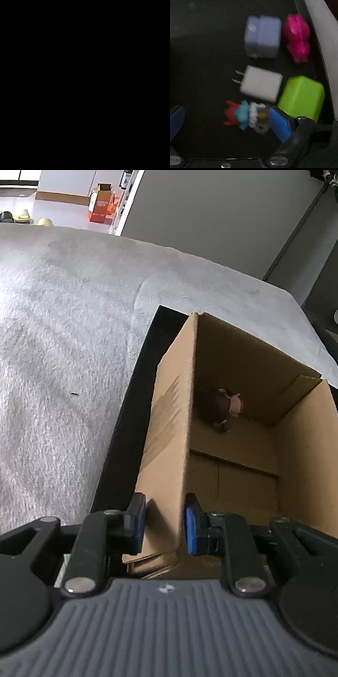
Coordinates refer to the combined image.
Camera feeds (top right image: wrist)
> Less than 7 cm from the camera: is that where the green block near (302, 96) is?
nope
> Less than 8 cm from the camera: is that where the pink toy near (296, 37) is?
nope
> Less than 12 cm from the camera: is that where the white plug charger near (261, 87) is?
nope
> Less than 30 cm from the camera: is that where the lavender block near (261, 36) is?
yep
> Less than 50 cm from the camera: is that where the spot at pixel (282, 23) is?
yep
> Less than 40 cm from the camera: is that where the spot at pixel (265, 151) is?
yep
